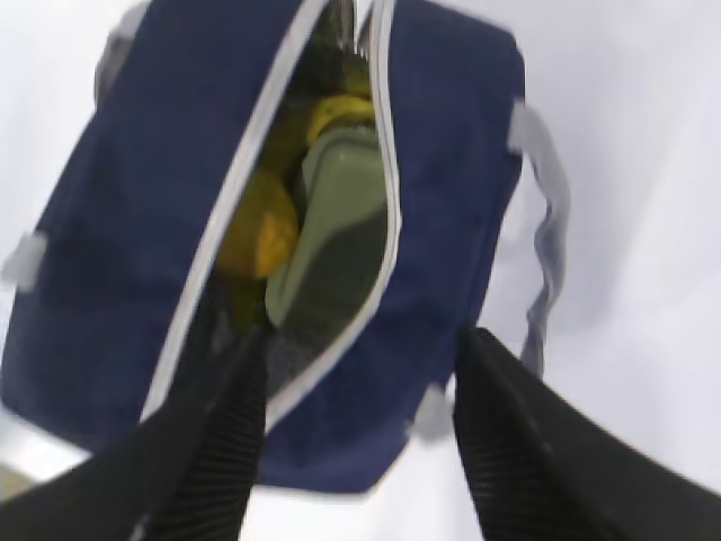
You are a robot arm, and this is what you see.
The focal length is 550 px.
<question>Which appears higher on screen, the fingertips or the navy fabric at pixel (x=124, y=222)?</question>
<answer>the navy fabric at pixel (x=124, y=222)</answer>
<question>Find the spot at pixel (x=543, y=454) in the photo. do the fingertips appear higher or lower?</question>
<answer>higher</answer>
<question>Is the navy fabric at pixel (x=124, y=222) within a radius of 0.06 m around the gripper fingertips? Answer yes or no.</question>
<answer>no</answer>
